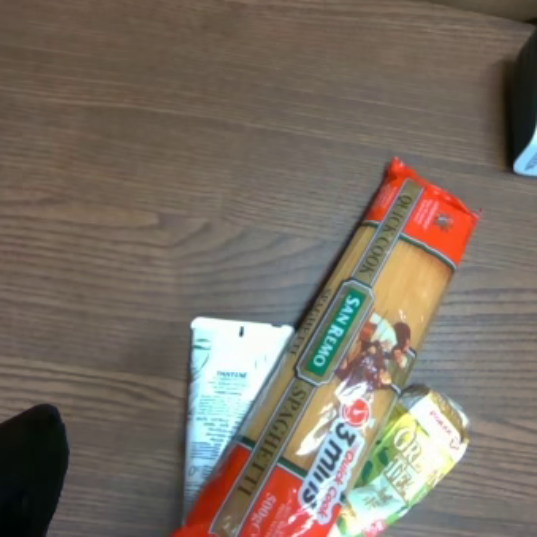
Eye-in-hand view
So is the yellow-green packet @ (418, 449) left of the fingers, or right of them?
Right
In gripper-forward terms, how far away is the yellow-green packet @ (418, 449) from the tips? [cm] Say it as you would aloud.
Eighteen centimetres
